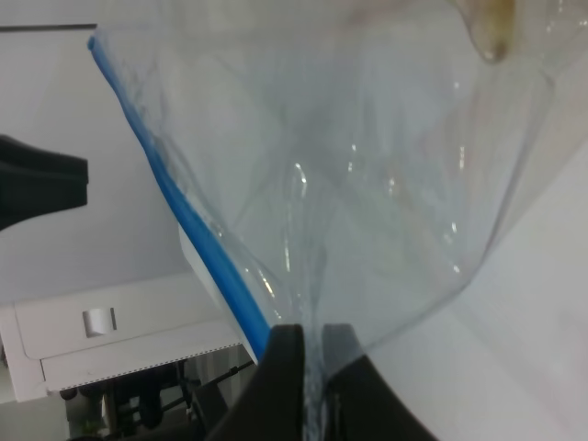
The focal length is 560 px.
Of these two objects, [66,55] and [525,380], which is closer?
[525,380]

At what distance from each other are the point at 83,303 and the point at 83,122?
17.88 inches

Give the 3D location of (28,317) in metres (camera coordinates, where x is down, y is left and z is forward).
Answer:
(0.177, 0.492, 1.038)

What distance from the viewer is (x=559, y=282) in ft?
0.641

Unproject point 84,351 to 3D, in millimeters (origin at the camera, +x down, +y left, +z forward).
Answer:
(260, 423, 1127)

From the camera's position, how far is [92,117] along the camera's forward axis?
0.724 metres

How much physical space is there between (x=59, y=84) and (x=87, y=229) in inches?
9.33

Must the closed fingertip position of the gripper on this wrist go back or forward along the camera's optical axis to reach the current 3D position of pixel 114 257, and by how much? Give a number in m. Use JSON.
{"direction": "forward", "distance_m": 0.778}

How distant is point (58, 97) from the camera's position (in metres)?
0.694

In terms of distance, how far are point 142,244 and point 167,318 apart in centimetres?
26.9

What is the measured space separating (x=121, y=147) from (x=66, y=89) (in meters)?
0.105

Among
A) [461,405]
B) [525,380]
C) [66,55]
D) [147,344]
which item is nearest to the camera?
[525,380]

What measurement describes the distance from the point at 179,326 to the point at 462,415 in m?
0.931

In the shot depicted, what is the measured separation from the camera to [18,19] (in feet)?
2.059

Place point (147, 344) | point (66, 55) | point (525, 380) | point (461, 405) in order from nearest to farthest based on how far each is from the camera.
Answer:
point (525, 380), point (461, 405), point (66, 55), point (147, 344)

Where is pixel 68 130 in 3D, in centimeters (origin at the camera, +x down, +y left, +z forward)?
(-11.7, 29.2, 72.5)

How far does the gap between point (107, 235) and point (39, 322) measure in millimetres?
320

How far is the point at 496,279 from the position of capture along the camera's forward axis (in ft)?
0.733

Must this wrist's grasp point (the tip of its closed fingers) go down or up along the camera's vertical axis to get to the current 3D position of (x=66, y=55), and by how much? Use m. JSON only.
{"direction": "up", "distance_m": 0.224}

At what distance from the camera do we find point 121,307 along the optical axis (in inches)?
41.86

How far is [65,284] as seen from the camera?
0.908 metres

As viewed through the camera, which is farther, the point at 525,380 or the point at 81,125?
the point at 81,125

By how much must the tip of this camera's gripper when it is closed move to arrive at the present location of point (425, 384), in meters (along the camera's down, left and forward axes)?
(0.052, -0.063, 0.163)

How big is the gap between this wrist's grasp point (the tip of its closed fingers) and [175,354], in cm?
110.4

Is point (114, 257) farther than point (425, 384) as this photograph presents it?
Yes

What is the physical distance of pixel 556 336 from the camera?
0.201m

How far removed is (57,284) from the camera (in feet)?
2.962
